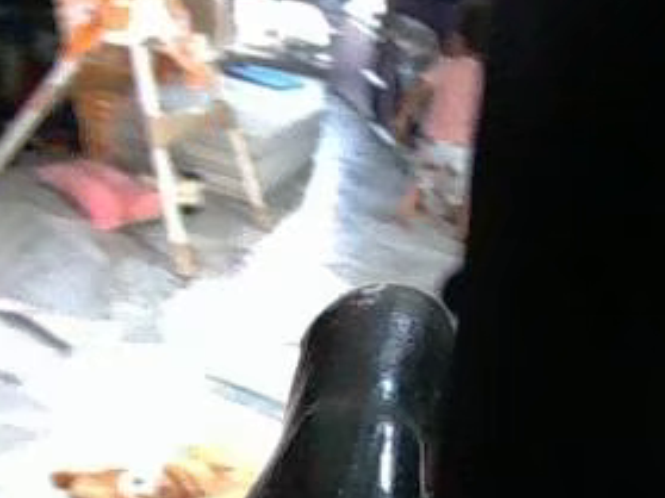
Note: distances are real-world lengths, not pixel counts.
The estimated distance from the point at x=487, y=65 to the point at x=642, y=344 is 0.017 m.
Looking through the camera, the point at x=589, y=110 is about 0.050 m away.
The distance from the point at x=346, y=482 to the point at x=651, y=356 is 0.030 m.
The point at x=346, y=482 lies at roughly 0.073 m from the camera.
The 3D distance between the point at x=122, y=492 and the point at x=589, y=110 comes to 1.549 m.
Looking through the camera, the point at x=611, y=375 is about 0.051 m away.
